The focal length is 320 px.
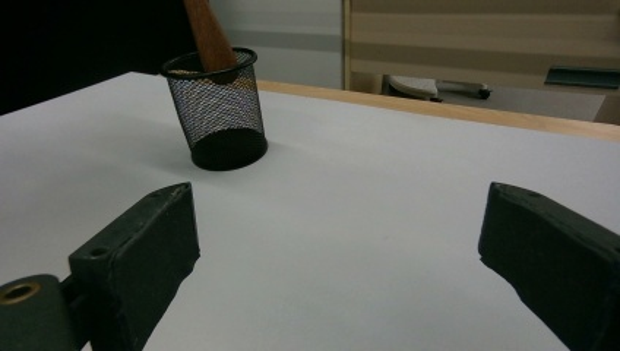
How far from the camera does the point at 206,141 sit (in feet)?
0.992

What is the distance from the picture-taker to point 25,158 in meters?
0.359

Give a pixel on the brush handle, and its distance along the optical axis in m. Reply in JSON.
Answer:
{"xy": [209, 35], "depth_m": 0.299}

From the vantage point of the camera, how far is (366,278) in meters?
0.205

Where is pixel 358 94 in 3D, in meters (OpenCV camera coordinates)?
(0.082, -0.133, 0.514)

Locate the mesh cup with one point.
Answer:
(217, 116)

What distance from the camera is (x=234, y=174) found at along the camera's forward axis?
1.023 ft

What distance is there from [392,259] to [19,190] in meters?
0.353

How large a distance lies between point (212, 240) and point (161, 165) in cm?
13.7

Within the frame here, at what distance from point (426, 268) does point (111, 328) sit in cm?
19.1

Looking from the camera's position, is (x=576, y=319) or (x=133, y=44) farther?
(x=133, y=44)

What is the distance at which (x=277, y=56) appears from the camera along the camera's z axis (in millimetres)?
1627

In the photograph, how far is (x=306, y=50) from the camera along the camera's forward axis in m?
1.529

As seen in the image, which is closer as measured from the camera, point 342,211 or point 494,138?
point 342,211

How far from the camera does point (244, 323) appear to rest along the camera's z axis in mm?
184

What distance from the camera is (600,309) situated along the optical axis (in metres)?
0.063

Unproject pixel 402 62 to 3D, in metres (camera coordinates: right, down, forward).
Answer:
(0.412, -0.499, 1.384)

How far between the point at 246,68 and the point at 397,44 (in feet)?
4.077

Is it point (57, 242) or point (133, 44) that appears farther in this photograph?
point (133, 44)
